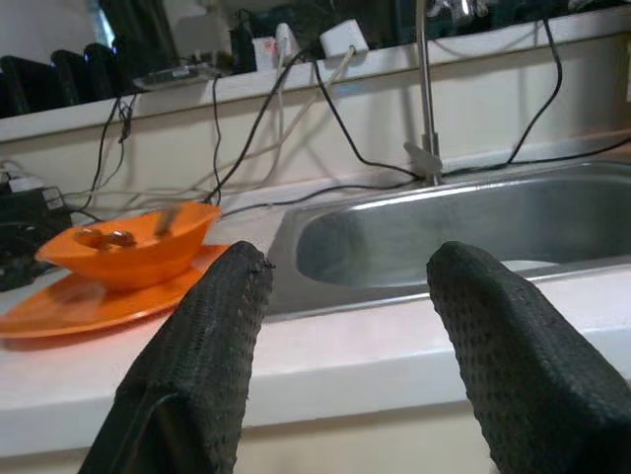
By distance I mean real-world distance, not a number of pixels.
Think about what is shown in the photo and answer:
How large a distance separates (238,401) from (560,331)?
0.06 m

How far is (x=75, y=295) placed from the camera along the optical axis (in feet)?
1.43

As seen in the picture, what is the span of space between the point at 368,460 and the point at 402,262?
445 mm

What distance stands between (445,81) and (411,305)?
550 mm

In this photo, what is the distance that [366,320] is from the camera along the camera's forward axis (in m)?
0.29

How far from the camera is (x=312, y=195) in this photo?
30.09 inches

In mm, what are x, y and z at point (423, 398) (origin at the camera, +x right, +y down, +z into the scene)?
(66, 103, 252)

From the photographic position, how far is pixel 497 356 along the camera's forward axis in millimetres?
70

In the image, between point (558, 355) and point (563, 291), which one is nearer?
point (558, 355)

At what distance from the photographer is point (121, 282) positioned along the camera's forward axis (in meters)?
0.41

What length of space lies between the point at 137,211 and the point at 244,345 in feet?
2.56

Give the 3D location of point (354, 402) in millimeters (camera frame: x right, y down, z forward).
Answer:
(23, 106, 253)

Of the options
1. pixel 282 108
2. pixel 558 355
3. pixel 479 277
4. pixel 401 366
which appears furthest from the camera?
pixel 282 108

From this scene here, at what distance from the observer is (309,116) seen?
0.74m

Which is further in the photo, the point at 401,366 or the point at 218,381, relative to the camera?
the point at 401,366

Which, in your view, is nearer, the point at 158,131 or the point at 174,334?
the point at 174,334

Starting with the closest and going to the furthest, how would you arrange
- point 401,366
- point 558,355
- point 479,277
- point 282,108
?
point 558,355
point 479,277
point 401,366
point 282,108

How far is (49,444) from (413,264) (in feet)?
1.83

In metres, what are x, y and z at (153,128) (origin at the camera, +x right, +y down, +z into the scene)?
(-0.307, -0.200, 0.736)

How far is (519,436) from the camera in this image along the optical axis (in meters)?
0.06

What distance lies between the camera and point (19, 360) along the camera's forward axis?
32.5 centimetres

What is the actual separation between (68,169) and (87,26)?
29.0cm

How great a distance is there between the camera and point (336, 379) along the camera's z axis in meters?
0.25
